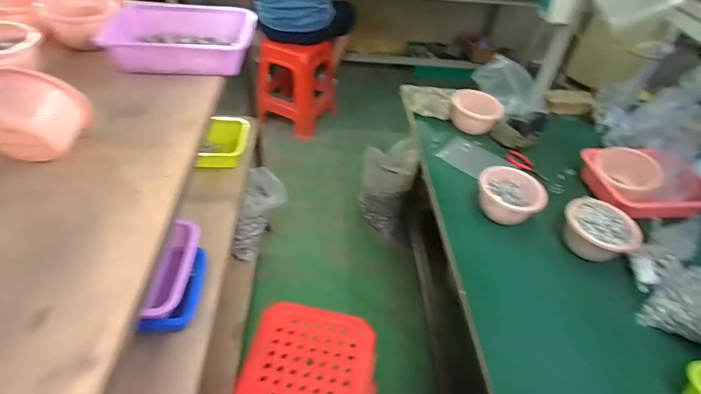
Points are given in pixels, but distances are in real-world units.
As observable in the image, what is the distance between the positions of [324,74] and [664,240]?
1.648 metres

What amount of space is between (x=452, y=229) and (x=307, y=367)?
52.2 centimetres

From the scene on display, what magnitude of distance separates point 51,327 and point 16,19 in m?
0.729

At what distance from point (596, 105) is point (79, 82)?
148.2 cm

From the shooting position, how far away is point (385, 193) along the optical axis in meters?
1.693

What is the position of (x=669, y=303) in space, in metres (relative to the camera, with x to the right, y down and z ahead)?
(0.647, 0.216, 0.829)

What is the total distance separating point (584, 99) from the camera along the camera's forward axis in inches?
54.61

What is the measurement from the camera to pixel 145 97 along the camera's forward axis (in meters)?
0.799

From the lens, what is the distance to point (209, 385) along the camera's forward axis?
110.5 centimetres

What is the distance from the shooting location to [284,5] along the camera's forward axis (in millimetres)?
1888

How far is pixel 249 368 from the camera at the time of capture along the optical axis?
2.997 feet

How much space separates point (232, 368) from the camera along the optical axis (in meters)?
1.167

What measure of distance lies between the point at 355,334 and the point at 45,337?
66.8cm

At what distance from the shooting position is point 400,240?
1.722 m

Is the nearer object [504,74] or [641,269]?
[641,269]

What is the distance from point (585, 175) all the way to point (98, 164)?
1183 millimetres

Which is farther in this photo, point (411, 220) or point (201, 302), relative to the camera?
point (411, 220)

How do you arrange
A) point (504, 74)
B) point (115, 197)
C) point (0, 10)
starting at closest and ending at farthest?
point (115, 197) < point (0, 10) < point (504, 74)

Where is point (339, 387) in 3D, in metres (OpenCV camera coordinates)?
(-0.024, 0.417, 0.893)

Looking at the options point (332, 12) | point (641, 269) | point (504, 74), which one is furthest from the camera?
point (332, 12)

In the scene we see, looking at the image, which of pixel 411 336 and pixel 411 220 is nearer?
pixel 411 336

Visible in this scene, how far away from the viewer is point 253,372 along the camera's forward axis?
0.906m

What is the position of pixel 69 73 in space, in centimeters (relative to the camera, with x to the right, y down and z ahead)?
(-55.3, -24.3, 80.4)
